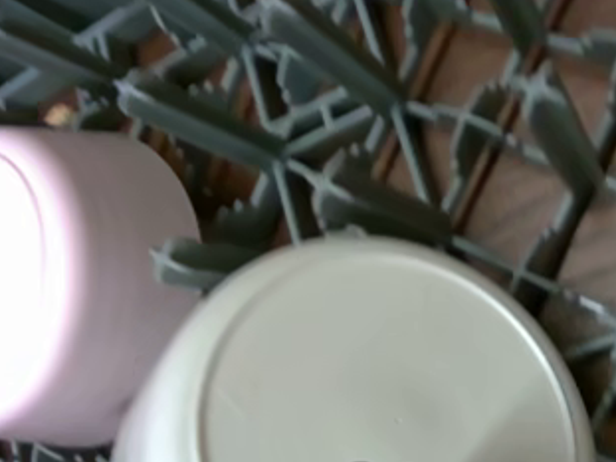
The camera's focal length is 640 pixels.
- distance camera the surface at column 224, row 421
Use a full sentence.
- The range from the camera to the surface at column 224, row 421 is 12.1 centimeters.
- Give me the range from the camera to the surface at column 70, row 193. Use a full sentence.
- The distance from the camera to the surface at column 70, row 193 is 20.0 centimeters.
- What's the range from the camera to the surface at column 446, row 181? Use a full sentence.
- From the lens, the surface at column 446, row 181 is about 22.6 centimeters away.
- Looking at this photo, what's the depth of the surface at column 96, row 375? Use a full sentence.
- The surface at column 96, row 375 lies at roughly 20.1 centimeters from the camera.
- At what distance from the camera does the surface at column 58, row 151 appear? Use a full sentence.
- The depth of the surface at column 58, row 151 is 21.2 centimeters.
